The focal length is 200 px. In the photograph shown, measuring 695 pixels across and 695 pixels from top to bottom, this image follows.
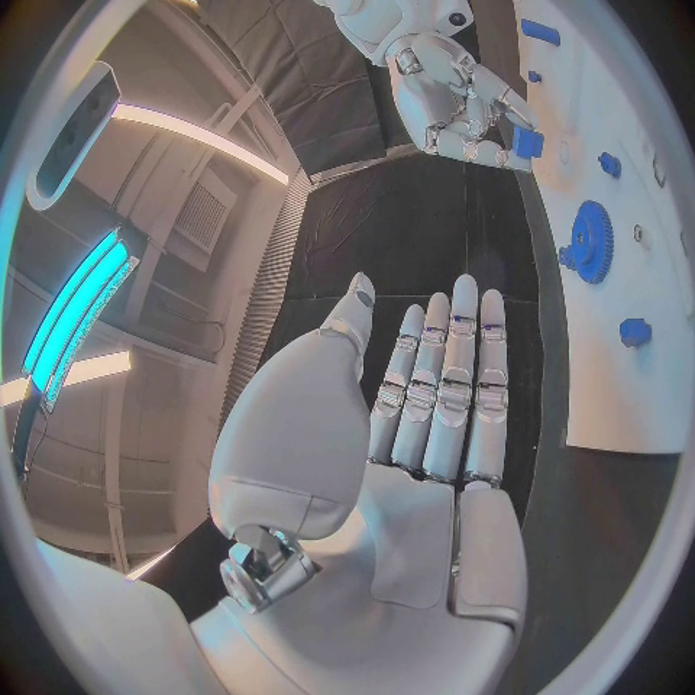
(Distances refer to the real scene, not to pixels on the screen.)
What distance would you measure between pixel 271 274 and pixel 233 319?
53.6cm

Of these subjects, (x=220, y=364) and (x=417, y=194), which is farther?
(x=220, y=364)

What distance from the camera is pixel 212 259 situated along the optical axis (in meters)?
1.76

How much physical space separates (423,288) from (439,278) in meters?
0.07

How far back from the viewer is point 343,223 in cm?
109.3

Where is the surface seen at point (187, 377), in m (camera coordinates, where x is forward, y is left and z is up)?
(1.505, 1.553, -0.214)

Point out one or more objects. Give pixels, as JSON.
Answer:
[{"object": "gear", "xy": [587, 239]}]

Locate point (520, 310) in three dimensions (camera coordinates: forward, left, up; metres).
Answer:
(0.534, -0.595, 0.108)

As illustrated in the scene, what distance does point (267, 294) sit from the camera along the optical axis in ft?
4.64

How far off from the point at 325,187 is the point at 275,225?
2.049ft

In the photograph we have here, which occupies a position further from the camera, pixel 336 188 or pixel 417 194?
pixel 336 188

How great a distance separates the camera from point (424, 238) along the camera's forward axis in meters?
0.78

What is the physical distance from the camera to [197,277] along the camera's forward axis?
166.0cm

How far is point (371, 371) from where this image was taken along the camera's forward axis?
77.6 centimetres

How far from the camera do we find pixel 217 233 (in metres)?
1.75

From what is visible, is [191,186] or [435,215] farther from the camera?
[191,186]

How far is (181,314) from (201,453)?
1106 mm

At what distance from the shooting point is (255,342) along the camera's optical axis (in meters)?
1.35
